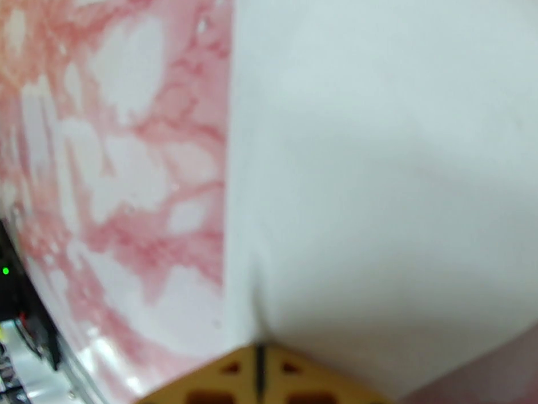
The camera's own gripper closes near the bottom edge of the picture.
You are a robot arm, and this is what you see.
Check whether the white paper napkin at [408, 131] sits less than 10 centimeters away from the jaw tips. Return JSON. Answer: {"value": true}
